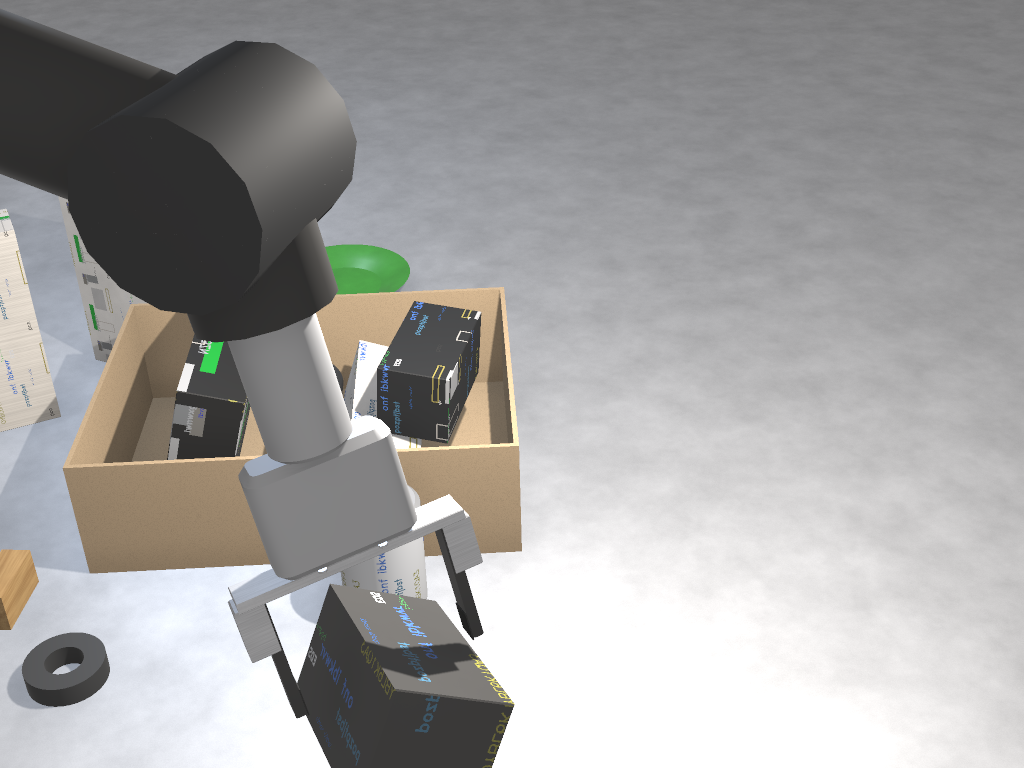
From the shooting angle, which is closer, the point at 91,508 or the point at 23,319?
the point at 91,508

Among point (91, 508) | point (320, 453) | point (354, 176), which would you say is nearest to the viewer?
point (320, 453)

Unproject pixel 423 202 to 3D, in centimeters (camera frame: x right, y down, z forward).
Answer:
(-12.8, -26.3, 188.5)

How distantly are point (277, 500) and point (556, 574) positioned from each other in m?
0.568

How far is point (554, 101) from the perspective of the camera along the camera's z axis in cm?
222.7

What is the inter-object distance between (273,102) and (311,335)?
4.46 inches

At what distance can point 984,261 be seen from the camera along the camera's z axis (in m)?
1.684

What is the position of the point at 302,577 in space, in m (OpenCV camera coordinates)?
(-0.108, 0.100, 0.673)

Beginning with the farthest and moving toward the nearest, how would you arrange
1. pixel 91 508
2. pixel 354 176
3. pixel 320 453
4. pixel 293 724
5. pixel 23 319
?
pixel 354 176 → pixel 23 319 → pixel 91 508 → pixel 293 724 → pixel 320 453

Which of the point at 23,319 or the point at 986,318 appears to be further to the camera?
the point at 986,318

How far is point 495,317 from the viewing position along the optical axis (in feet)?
4.646

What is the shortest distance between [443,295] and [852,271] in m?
0.581

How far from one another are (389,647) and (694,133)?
5.024ft

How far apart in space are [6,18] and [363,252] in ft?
3.693

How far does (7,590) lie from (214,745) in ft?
0.837

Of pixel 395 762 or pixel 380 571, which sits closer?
pixel 395 762

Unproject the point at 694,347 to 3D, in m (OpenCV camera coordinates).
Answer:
(0.213, -0.043, 1.518)

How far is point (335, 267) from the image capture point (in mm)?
1706

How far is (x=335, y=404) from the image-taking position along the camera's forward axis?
2.121ft

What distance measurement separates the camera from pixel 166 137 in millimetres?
544

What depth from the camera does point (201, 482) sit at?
3.780 feet

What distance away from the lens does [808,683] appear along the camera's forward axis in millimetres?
1060

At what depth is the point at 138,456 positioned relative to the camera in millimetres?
1353
